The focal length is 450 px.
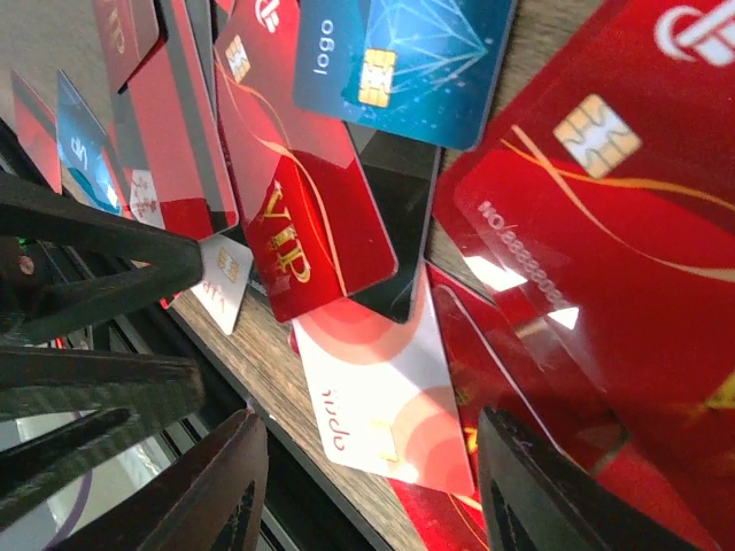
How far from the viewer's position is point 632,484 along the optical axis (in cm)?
7.9

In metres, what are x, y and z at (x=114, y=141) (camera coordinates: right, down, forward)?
(-0.115, -0.061, 0.203)

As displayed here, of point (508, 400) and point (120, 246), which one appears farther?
point (120, 246)

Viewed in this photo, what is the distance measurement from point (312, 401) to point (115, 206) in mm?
153

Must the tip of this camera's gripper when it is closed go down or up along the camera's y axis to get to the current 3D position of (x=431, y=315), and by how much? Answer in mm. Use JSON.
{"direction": "up", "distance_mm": 26}

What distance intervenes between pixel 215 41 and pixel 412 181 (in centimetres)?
8.3

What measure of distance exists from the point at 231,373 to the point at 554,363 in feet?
0.46

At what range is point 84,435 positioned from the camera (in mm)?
105

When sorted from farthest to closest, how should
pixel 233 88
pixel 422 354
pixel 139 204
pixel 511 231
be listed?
pixel 139 204, pixel 233 88, pixel 422 354, pixel 511 231

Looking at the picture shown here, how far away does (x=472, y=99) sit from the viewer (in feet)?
0.27

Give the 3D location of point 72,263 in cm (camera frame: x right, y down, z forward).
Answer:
(-19.0, -0.8, 28.9)

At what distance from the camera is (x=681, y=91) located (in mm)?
63

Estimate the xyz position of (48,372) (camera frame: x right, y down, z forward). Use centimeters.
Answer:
(-6.4, 2.0, 9.0)

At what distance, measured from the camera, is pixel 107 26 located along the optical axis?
17.7cm

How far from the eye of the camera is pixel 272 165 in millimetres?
126

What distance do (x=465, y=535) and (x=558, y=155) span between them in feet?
0.30

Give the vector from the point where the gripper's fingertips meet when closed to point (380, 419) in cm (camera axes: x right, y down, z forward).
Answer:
(0.3, 0.4, 2.5)

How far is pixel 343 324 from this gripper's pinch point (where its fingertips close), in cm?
3.4

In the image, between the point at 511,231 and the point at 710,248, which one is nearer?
the point at 710,248

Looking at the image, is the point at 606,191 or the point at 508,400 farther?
the point at 508,400

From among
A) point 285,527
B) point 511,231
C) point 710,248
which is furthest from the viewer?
point 285,527

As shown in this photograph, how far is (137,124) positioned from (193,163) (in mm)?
46

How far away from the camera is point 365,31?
94mm

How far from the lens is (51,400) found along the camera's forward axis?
0.09 meters

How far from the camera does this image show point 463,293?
0.309ft

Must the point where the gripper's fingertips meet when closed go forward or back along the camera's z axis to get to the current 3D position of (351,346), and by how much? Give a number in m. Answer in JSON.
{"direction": "forward", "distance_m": 0.026}

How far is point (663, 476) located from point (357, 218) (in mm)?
78
